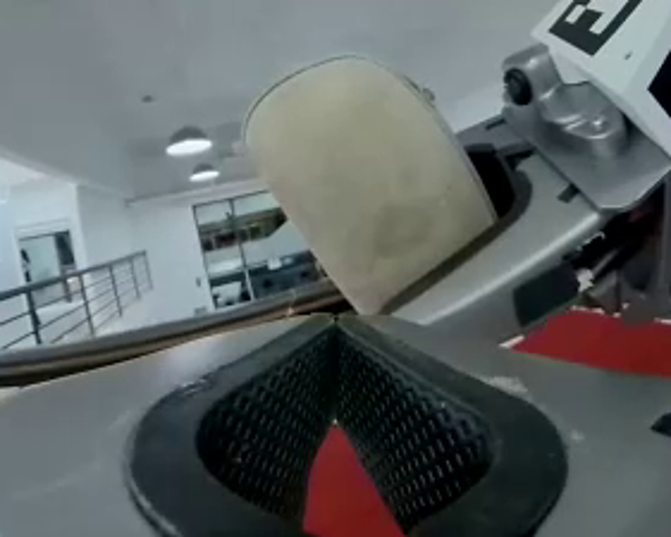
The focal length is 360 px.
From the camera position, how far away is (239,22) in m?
3.635

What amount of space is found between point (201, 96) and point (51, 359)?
5.519 meters

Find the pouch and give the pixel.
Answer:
[361, 175]

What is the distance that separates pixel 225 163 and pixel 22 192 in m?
3.778

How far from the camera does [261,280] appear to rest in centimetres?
859.9

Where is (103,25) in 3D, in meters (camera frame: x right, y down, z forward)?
(-2.544, -2.392, 2.822)

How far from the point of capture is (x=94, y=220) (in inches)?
204.72

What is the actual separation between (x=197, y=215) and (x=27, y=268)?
3.793 meters

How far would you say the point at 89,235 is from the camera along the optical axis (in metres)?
4.994

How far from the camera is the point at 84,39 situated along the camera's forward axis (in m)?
2.905

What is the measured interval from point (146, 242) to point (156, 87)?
3.919m

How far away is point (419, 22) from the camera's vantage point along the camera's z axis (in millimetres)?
4566

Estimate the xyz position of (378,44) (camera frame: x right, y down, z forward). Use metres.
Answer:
(0.737, -3.575, 5.042)

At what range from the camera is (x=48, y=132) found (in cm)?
315.3

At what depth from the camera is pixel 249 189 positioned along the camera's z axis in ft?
26.937
